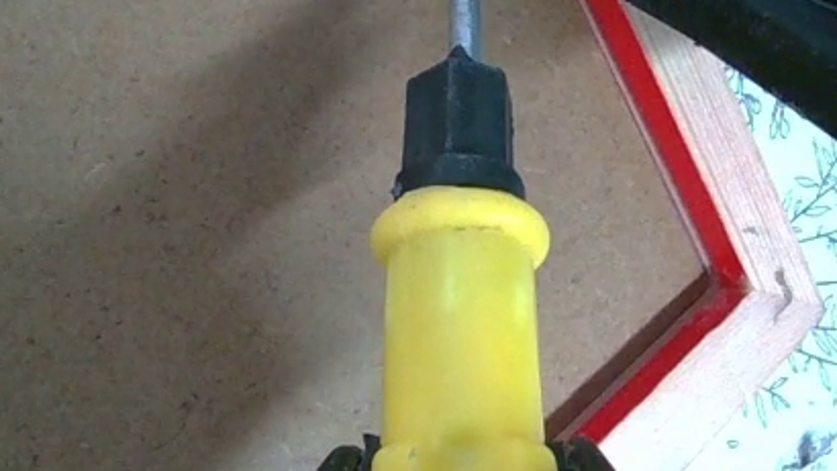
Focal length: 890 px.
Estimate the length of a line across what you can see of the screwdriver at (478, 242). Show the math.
Actual size ≈ 2.0 cm
Edge pixels: (372, 242), (548, 242)
Size in pixels = 548 − 372 = 176 px
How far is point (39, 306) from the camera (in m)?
0.105
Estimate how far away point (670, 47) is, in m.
0.149
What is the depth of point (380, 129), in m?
0.128
